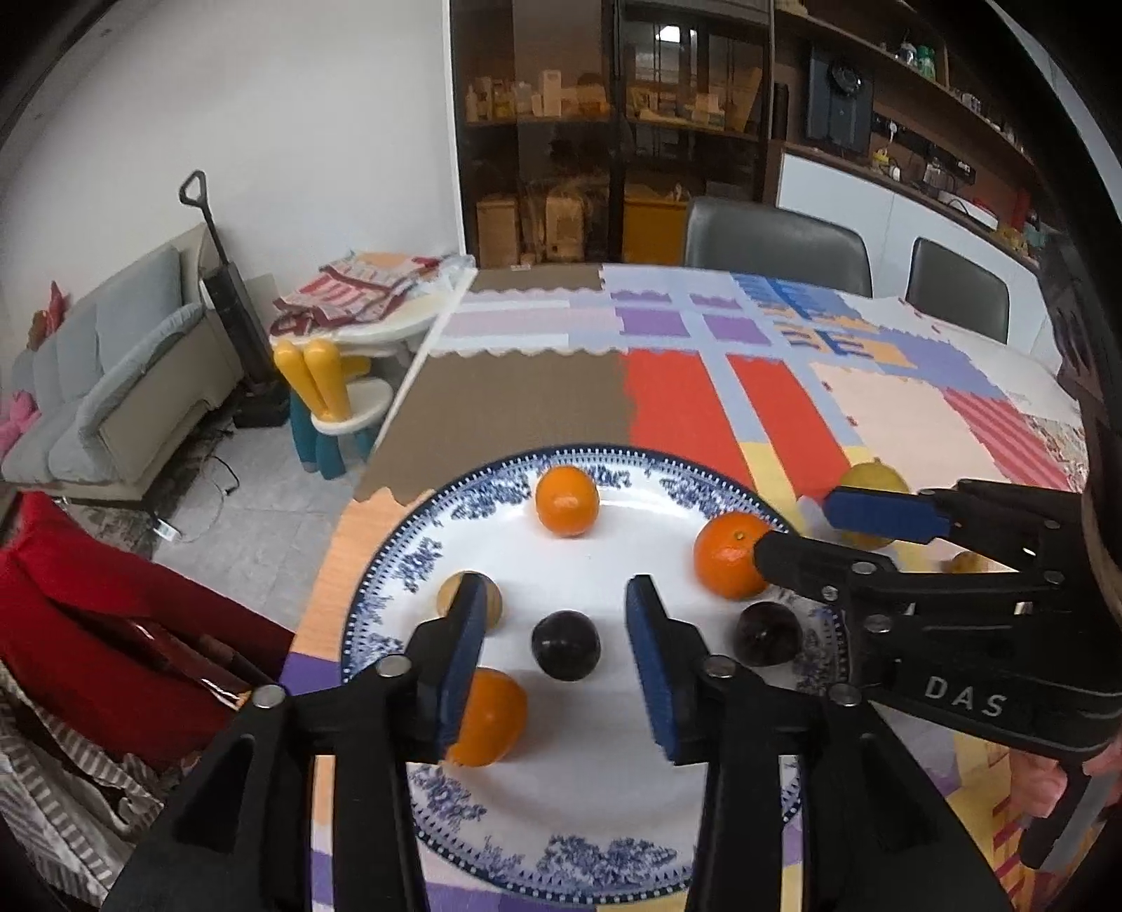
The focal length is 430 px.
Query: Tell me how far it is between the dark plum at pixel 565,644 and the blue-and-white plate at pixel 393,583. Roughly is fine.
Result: About 9 centimeters.
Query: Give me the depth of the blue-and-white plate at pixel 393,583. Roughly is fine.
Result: Maybe 18 centimeters.
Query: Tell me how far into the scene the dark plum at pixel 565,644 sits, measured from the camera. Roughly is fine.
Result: Its depth is about 15 centimeters.
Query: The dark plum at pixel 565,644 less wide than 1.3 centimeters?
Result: no
